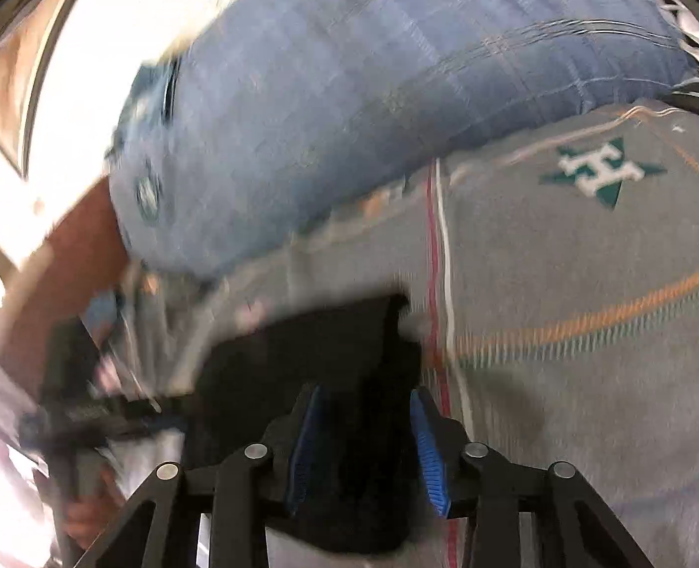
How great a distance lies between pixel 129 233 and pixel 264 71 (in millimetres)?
616

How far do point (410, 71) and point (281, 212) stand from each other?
11.98 inches

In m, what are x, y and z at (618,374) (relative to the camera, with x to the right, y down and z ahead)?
(0.119, 0.037, 0.091)

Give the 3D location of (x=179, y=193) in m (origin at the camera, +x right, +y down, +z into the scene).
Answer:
(-0.358, -0.198, 0.555)

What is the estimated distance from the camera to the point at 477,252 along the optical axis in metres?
0.194

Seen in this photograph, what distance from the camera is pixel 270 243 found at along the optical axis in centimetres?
54.7

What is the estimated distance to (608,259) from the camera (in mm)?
124

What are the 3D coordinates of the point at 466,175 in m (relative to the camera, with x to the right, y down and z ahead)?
(0.112, -0.109, 0.272)

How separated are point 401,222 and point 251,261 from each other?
1.105 feet

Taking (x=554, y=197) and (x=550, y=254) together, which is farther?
(x=554, y=197)

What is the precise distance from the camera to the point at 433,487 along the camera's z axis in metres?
0.067

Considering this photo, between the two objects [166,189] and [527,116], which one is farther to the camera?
[166,189]

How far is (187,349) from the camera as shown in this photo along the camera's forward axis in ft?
1.592

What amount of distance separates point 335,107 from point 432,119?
13.4 centimetres

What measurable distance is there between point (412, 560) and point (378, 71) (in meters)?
0.472

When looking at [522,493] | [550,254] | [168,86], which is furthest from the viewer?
[168,86]

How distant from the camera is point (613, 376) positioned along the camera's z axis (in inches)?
3.64

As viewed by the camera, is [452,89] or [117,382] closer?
[452,89]

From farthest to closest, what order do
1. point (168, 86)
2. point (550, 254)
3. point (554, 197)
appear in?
point (168, 86), point (554, 197), point (550, 254)

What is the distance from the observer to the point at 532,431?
10.5 cm

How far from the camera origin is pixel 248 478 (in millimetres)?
61

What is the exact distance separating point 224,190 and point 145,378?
0.402m

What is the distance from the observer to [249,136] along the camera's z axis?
442mm
